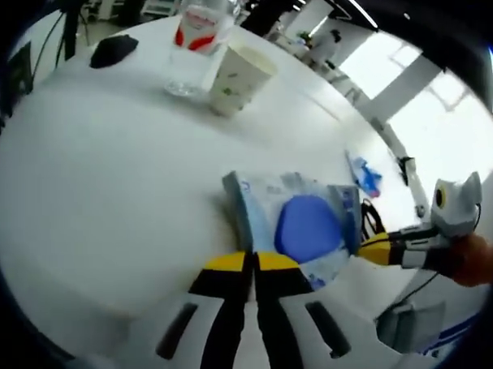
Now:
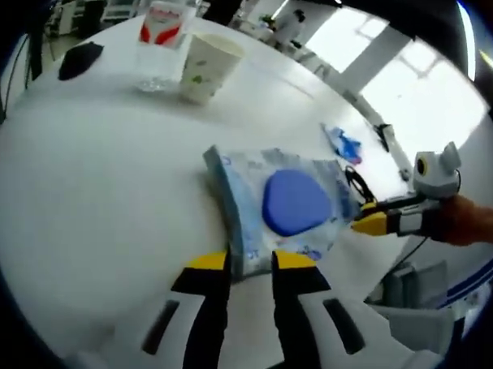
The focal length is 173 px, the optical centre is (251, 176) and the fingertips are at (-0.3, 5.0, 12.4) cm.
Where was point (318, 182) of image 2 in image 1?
[333, 209]
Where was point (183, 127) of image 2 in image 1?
[206, 139]
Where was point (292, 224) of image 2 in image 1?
[302, 251]
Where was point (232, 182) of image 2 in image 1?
[249, 207]
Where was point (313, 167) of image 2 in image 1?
[329, 193]
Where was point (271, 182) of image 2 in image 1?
[287, 208]
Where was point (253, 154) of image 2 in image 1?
[273, 179]
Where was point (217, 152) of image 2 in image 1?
[236, 178]
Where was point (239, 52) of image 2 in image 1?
[271, 69]
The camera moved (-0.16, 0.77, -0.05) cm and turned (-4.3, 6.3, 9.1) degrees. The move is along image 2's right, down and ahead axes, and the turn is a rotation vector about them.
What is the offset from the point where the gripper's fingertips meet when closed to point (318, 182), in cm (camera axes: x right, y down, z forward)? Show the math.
Match in image 1: (333, 209)
Lens distortion: small
With the camera's turn undone = (333, 209) rotated by (4.3, -6.3, -9.1) degrees = (313, 183)
Disparity in x = 313 - 318 = -5 px, too small to triangulate
Depth by eye: about 23.2 cm
Right of the camera: about 9.6 cm
Down from the camera: about 0.8 cm
From the fingertips = (right, down, depth) - fingertips = (9.6, 0.8, 23.2) - (-0.3, 5.0, 12.4) = (9.9, -4.2, 10.8) cm
Between the fingers? no
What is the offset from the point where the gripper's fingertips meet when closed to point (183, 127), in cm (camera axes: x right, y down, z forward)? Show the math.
Match in image 1: (206, 139)
Lens distortion: small
With the camera's turn undone = (206, 139) rotated by (4.3, -6.3, -9.1) degrees = (177, 133)
Disparity in x = 177 - 183 = -6 px, too small to triangulate
Depth by eye: about 16.9 cm
Right of the camera: about -7.2 cm
Down from the camera: about -5.2 cm
From the fingertips = (right, down, depth) - fingertips = (-7.2, -5.2, 16.9) - (-0.3, 5.0, 12.4) = (-6.9, -10.2, 4.5) cm
Between the fingers? no
